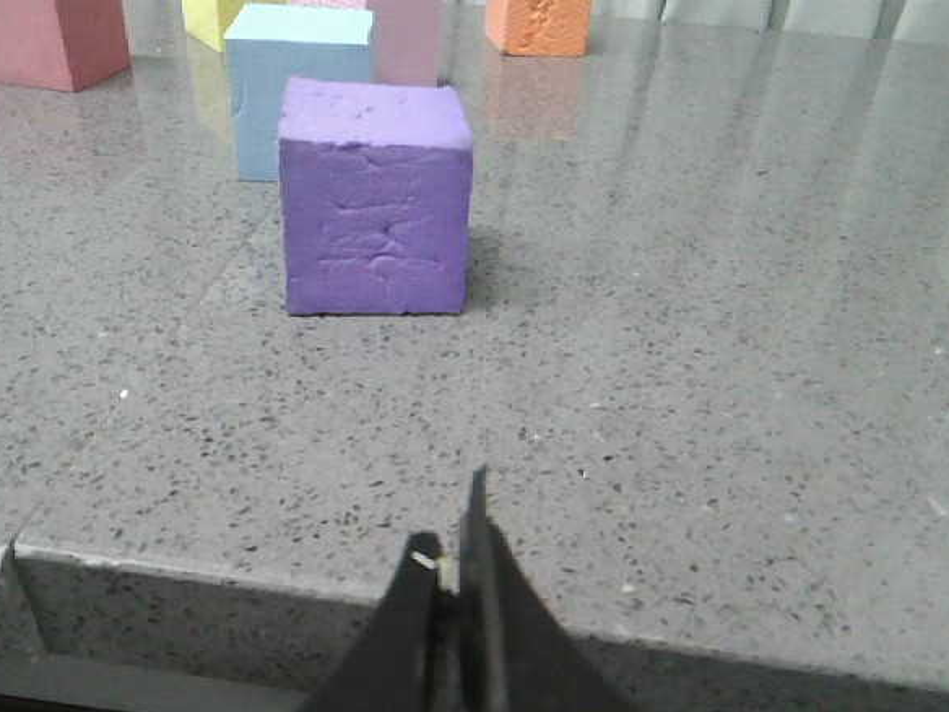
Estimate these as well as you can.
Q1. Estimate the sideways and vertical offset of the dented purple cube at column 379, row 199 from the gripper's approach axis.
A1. To center the dented purple cube at column 379, row 199 on the tool axis, the gripper moves 2.3 centimetres left and 3.4 centimetres up.

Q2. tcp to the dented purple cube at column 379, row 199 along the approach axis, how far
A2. Moving straight along its axis, the tool tip reaches the level of the dented purple cube at column 379, row 199 after 14.9 centimetres.

